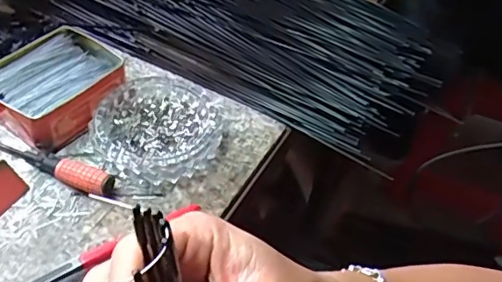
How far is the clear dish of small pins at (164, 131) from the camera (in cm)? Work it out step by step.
Opposite edges: (89, 131), (223, 131)
True size ≈ 13.2 cm
Apparent size = 223 - 89 = 134 px
Focal length ≈ 510 px
Depth = focal length * true size / apparent size = 510 * 13.2 / 134 = 50.2 cm
